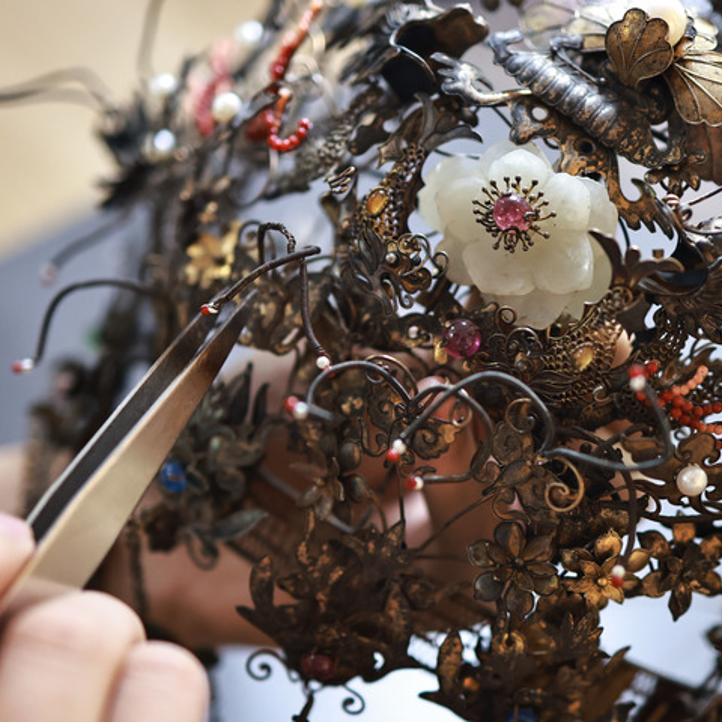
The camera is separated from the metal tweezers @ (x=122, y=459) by 270 mm.
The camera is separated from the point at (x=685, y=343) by 271 mm.
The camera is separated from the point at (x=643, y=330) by 270 mm.
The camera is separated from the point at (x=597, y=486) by 273 mm.
